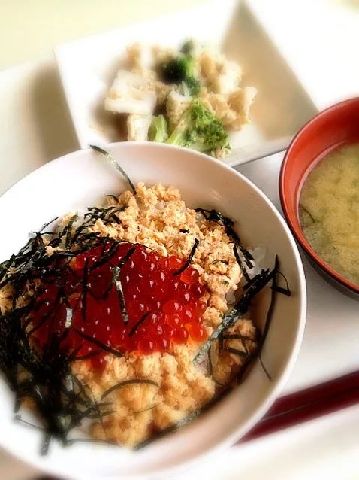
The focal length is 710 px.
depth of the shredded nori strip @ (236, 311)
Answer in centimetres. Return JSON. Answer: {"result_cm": 30.5}
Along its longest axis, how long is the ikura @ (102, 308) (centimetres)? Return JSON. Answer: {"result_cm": 7.2}
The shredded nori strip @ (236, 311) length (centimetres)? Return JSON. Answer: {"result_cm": 5.3}
